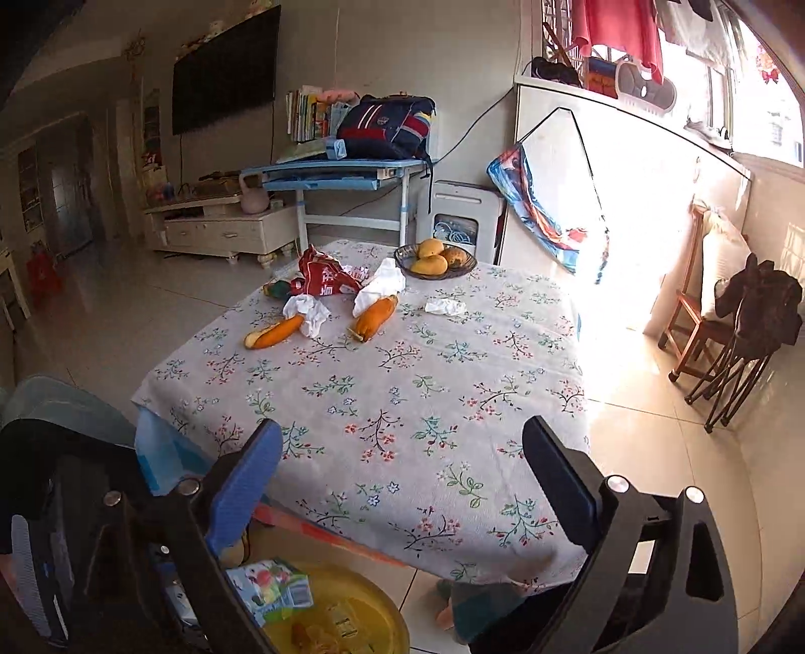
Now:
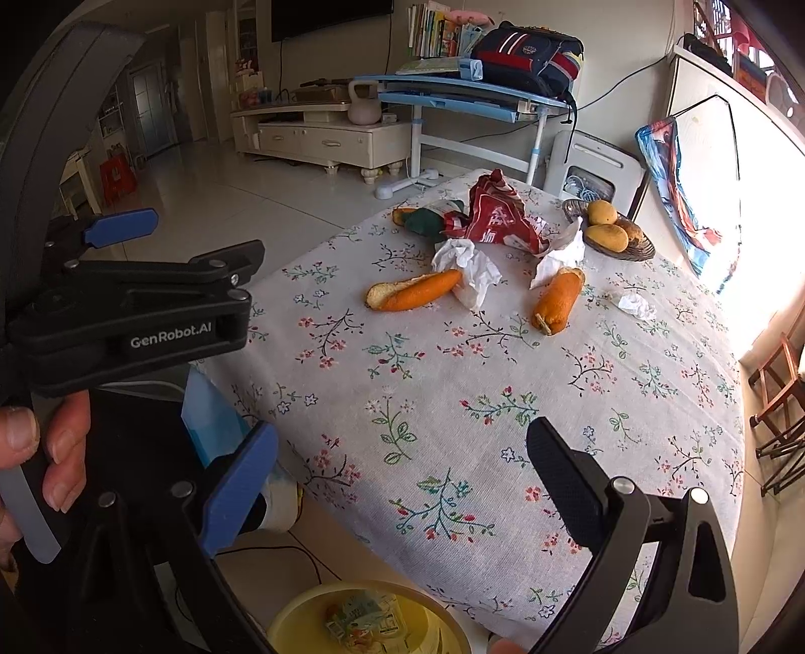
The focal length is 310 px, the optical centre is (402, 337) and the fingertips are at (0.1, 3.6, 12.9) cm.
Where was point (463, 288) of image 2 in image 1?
[302, 325]
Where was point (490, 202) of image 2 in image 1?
[318, 266]
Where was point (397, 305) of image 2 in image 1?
[263, 343]
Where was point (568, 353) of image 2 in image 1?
[380, 349]
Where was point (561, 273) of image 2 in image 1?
[378, 301]
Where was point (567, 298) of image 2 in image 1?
[377, 315]
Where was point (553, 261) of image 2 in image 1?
[369, 294]
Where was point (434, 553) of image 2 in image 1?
[288, 468]
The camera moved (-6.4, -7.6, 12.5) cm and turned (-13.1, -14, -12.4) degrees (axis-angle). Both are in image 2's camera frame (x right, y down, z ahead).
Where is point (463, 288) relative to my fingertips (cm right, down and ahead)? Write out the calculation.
Same point in image 1: (302, 325)
Lens distortion: too large to triangulate
Estimated depth ≈ 24.1 cm
Right of the camera = (x - centre x) * depth / focal length = (463 - 402) * 24.1 / 310 = 4.7 cm
Down from the camera = (y - centre y) * depth / focal length = (288 - 337) * 24.1 / 310 = -3.8 cm
Offset = (right, down, depth) - fingertips = (4.7, -3.8, 24.1) - (0.1, 3.6, 12.9) = (4.6, -7.4, 11.2) cm
Between the fingers? no
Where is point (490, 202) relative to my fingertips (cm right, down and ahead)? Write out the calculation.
Same point in image 1: (318, 266)
Lens distortion: too large to triangulate
Estimated depth ≈ 24.6 cm
Right of the camera ≈ 7.7 cm
Down from the camera ≈ -11.9 cm
Offset = (right, down, depth) - fingertips = (7.7, -11.9, 24.6) - (0.1, 3.6, 12.9) = (7.6, -15.5, 11.7) cm
Between the fingers? no
